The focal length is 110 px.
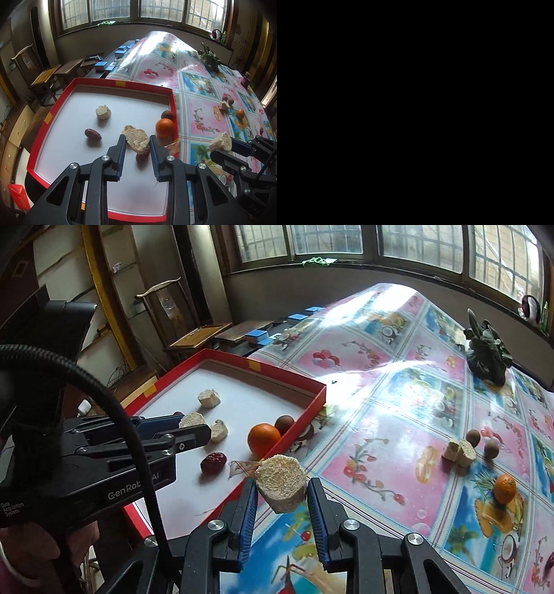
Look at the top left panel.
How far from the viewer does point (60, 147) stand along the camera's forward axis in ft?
0.523

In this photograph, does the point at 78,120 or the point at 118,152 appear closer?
the point at 118,152

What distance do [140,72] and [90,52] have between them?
1.407 meters

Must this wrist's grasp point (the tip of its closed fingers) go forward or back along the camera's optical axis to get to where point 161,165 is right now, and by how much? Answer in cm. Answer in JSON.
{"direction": "back", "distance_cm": 5.7}

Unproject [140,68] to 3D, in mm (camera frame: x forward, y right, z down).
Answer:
(313, 9, -137)

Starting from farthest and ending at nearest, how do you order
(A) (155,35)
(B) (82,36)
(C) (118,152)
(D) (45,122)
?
(B) (82,36) > (A) (155,35) > (D) (45,122) > (C) (118,152)

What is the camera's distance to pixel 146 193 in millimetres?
130

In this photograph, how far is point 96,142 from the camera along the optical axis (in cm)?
17.5

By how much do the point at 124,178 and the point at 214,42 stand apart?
1569 mm

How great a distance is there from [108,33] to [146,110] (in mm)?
1359

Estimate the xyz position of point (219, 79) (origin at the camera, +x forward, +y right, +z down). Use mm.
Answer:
(363, 373, -154)

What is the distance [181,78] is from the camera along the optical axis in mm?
331

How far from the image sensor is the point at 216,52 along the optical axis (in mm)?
943

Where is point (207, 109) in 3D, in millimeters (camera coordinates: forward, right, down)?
(246, 192, -9)

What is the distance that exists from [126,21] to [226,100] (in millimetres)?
1377

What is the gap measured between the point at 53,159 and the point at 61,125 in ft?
0.255

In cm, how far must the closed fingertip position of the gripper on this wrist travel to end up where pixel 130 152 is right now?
5.1

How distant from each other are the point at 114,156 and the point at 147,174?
99 millimetres

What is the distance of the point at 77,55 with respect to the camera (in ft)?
4.247

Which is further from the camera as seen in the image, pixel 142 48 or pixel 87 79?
pixel 142 48

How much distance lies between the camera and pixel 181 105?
25.2 cm

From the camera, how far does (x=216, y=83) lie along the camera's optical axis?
1.090 feet

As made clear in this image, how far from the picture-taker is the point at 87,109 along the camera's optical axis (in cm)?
21.9

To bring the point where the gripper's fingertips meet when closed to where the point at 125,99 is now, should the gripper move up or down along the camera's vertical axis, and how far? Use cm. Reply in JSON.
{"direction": "up", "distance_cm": 6.5}

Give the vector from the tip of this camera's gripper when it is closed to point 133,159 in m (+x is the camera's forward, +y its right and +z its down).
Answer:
(0.032, -0.006, 0.042)

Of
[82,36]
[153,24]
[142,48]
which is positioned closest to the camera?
[142,48]
